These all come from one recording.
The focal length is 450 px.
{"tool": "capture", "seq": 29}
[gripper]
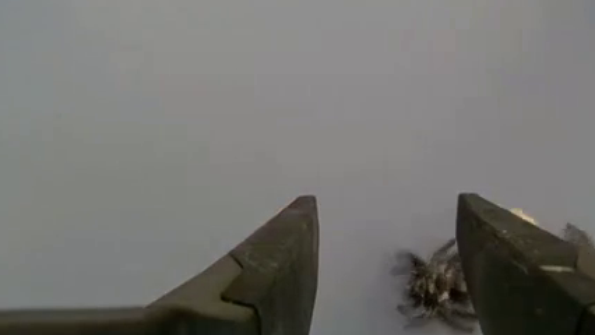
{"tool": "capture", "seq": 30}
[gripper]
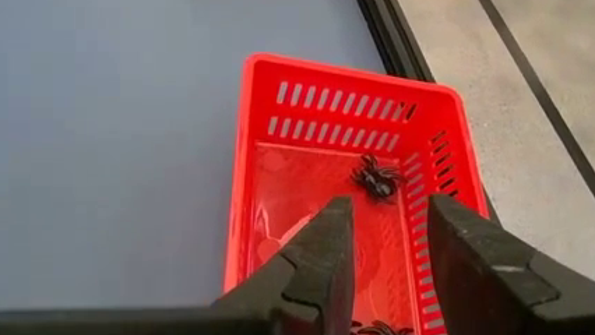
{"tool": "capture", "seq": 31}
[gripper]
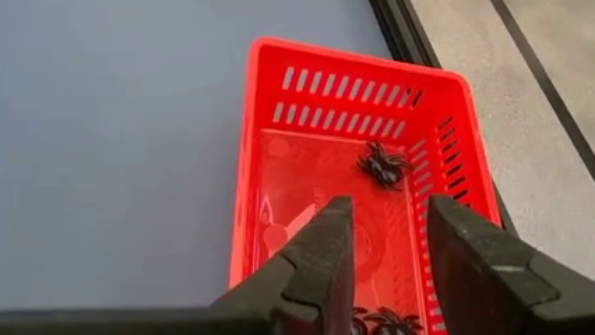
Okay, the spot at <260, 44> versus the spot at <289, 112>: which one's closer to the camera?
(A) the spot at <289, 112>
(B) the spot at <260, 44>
B
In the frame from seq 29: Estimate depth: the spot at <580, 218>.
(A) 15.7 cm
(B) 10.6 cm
A
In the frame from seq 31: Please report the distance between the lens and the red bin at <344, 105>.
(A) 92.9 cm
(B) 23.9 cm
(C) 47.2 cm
B
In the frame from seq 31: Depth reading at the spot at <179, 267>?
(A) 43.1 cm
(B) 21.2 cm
B
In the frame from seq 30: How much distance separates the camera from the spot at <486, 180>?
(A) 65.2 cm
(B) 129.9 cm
B
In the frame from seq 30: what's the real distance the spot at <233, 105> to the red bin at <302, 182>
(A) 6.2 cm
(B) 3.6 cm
A
